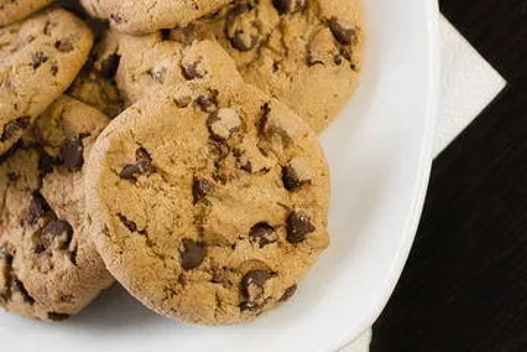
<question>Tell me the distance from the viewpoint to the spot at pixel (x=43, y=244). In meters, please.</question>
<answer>0.370</answer>
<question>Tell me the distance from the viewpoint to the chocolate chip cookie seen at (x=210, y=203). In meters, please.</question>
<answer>0.352</answer>
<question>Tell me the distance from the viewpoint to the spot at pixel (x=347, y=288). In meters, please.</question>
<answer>0.359</answer>
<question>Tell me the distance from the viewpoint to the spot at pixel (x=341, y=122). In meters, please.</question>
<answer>0.379</answer>
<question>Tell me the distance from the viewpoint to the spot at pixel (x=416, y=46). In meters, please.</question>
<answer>0.374</answer>
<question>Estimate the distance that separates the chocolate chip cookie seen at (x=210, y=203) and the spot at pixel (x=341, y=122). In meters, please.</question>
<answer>0.047</answer>
